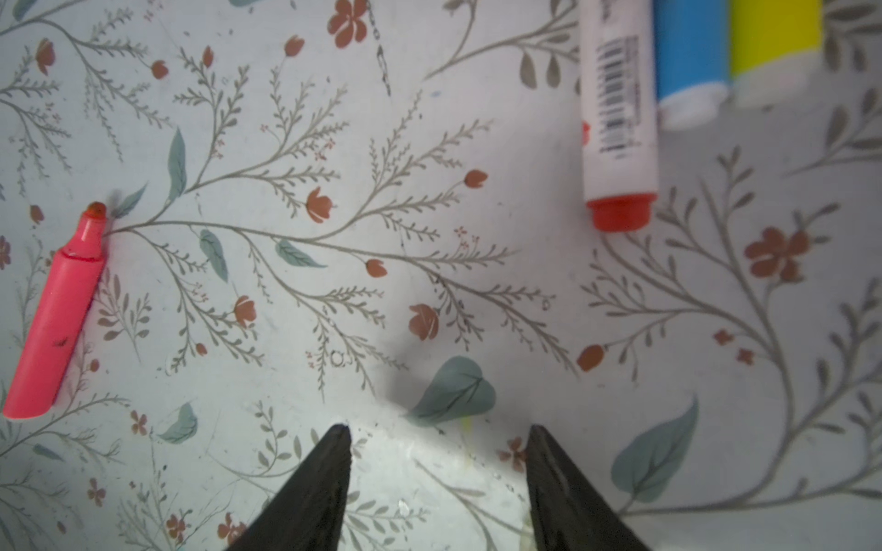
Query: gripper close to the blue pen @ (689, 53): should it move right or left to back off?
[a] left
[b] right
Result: a
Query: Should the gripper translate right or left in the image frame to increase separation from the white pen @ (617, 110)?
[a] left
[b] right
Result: a
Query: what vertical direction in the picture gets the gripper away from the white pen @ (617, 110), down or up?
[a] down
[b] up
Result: a
